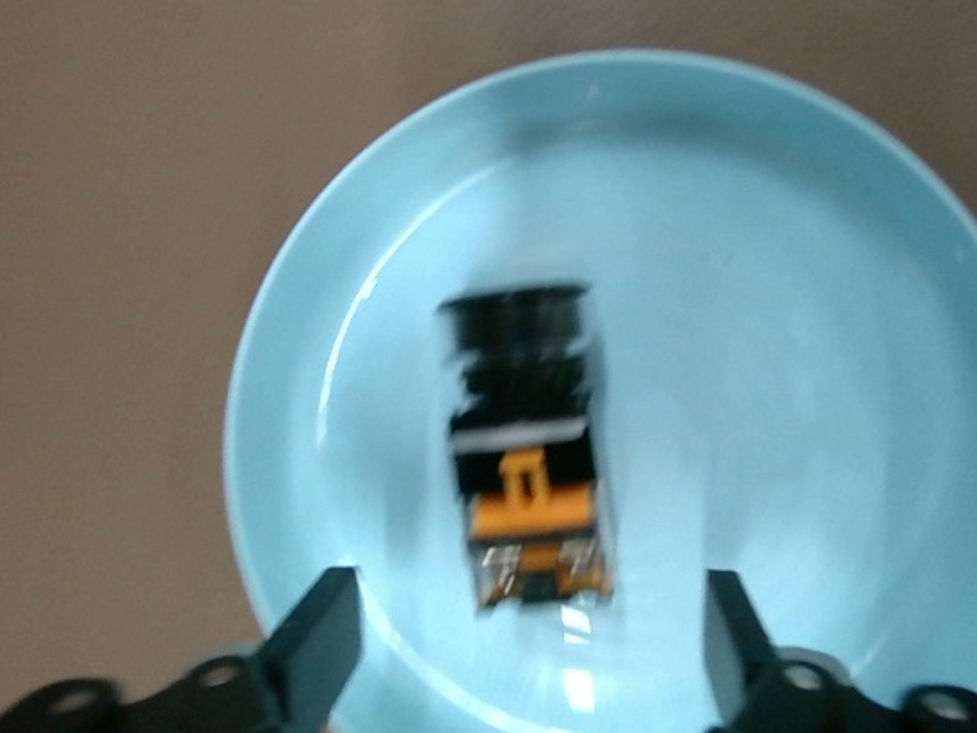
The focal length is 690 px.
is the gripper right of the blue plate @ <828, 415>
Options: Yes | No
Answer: No
